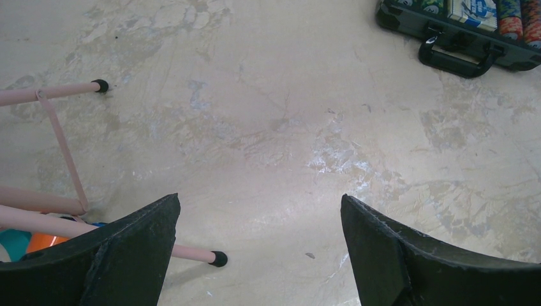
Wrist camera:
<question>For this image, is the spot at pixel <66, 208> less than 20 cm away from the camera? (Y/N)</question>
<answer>N</answer>
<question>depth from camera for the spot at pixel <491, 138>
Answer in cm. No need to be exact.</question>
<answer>roughly 50 cm</answer>
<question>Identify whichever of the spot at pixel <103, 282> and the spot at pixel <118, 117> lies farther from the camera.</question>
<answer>the spot at pixel <118, 117></answer>
